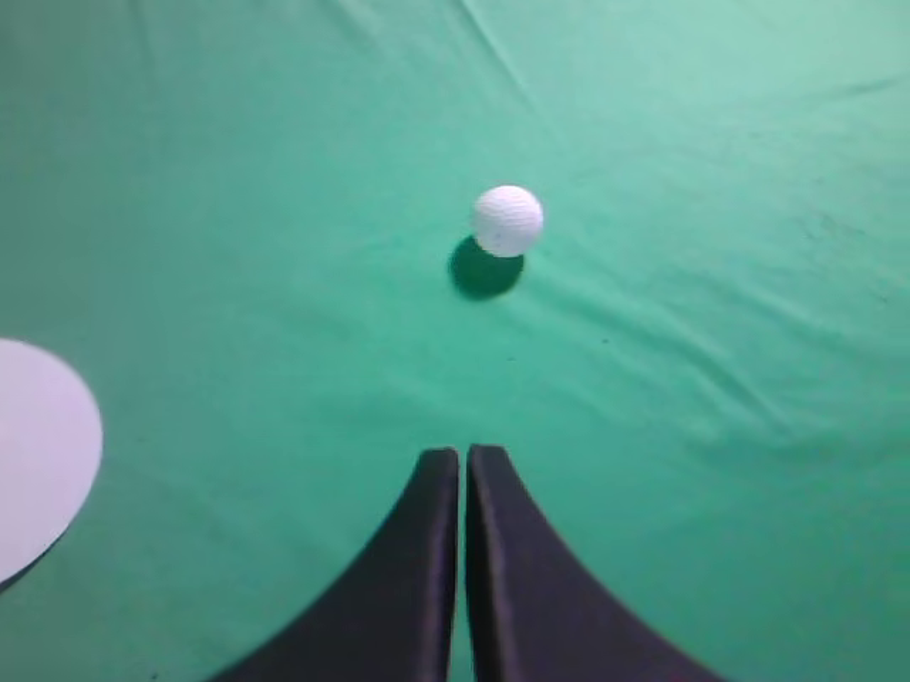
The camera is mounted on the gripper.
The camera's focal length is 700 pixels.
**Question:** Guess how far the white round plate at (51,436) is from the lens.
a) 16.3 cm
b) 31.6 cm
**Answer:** b)

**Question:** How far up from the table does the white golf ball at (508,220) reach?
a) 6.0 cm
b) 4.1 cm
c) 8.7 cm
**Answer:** b)

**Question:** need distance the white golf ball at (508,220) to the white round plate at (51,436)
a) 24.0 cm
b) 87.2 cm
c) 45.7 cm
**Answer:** a)

